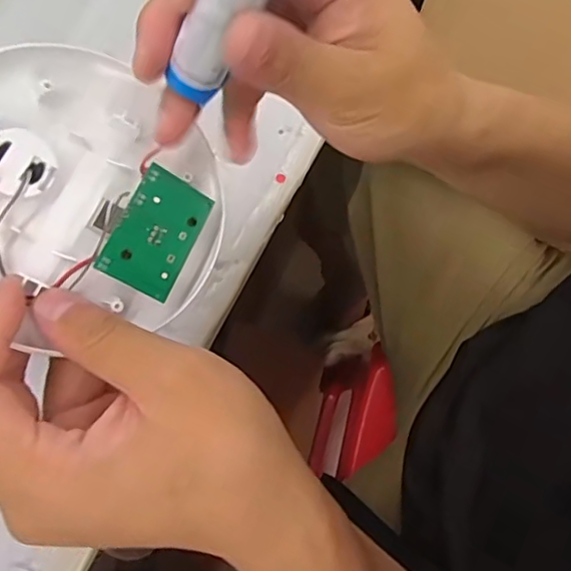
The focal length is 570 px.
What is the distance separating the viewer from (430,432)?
1.429ft

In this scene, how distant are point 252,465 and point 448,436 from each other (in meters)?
0.249

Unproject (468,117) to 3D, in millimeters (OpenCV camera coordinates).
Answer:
(79, -72, 238)

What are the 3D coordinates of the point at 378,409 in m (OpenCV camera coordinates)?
(0.101, 0.134, 0.616)

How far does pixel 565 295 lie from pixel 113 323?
0.288 m

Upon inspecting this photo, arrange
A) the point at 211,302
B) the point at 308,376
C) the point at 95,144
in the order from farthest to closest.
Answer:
the point at 308,376 → the point at 211,302 → the point at 95,144

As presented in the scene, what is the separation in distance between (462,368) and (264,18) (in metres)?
0.337

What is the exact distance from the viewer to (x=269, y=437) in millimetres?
202

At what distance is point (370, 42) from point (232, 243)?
215 mm

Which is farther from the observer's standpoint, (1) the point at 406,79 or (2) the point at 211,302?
(2) the point at 211,302

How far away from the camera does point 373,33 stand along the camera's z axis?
0.198 metres

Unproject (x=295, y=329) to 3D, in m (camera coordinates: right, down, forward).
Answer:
(0.023, 0.093, 1.235)

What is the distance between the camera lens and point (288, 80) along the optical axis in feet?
0.629

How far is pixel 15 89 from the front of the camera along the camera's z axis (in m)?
0.208

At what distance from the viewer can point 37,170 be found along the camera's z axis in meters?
0.206

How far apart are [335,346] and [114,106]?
29.01 inches

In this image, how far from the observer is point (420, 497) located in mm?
416

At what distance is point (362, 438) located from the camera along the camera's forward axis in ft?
1.990

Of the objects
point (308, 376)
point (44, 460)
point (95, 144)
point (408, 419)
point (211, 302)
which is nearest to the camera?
point (44, 460)

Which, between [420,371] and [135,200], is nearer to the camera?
[135,200]

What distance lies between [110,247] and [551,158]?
0.215m

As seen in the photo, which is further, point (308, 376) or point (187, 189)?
point (308, 376)

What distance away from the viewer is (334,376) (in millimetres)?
946
